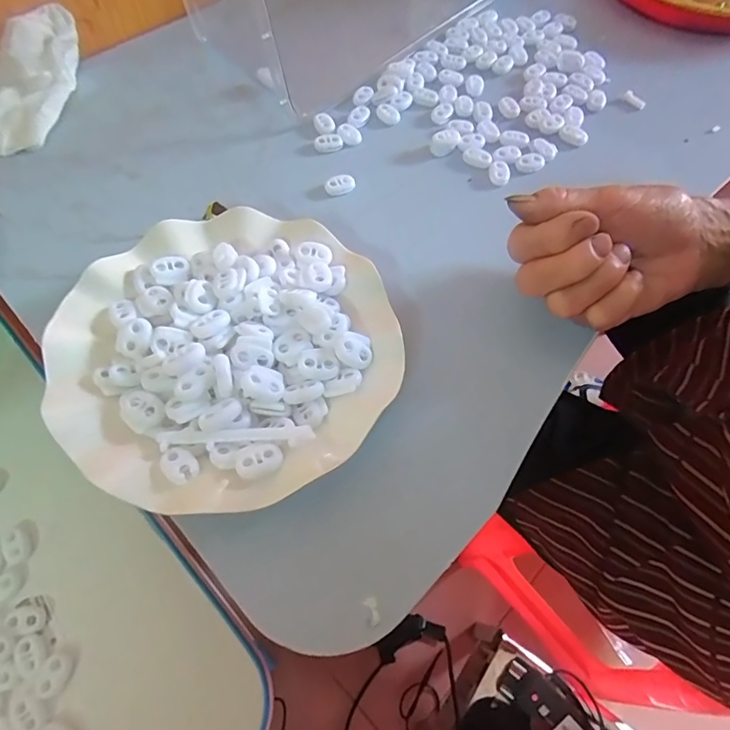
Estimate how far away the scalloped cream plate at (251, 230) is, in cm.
25.9
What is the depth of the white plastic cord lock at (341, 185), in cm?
34.0
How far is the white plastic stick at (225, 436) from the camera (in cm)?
22.7
